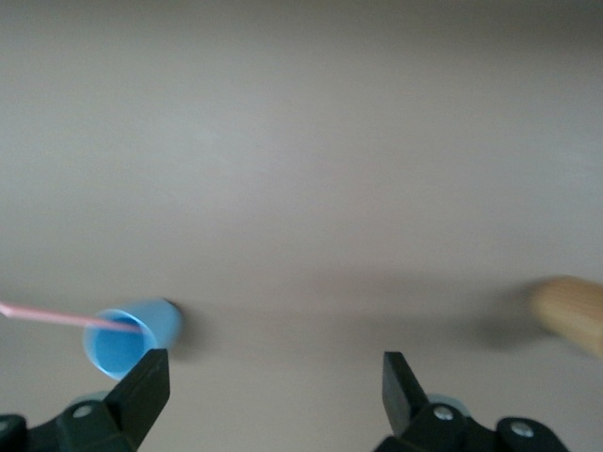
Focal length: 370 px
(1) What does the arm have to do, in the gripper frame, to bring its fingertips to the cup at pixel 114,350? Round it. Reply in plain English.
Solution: The fingertips will meet the cup at pixel 114,350 after a gripper-frame move of 0.23 metres to the left, 0.13 metres down and 0.29 metres forward.
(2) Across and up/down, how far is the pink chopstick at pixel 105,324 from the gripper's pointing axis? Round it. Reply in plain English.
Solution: It's 0.22 metres to the left and 0.08 metres down.
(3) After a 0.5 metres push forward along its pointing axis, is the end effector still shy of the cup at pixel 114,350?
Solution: no
